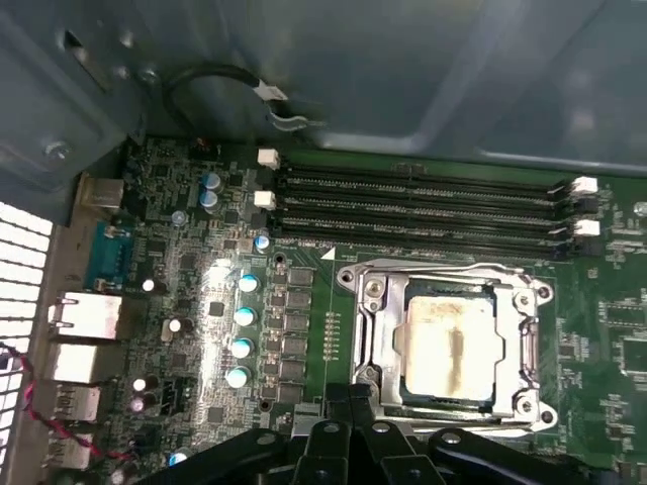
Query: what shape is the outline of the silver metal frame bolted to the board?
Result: Roughly square.
Query: Tell me the distance between the camera and the spot at column 570, row 64. Measure in cm. Reply in plain English.
Result: It's 12.9 cm away.
Query: Please give distance of the spot at column 376, row 334 from the spot at column 70, row 82. Measure in cm. Reply in plain English.
Result: I'd say 14.6 cm.
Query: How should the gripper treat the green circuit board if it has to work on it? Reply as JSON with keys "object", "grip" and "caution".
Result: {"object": "green circuit board", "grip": "light force, hold by the edges only", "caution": "ground against static and avoid pressing on the components"}
Query: how far away is the spot at column 70, row 82 from the camera in this shot
Measure in cm. Reply in plain English.
Result: The spot at column 70, row 82 sits about 11.6 cm away.
Query: Given 9 cm, is the spot at column 376, row 334 nearer the camera than that? (Y/N)
Result: N
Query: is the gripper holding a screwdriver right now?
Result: No, no screwdriver there.
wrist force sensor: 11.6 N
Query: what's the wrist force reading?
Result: 11.6 N
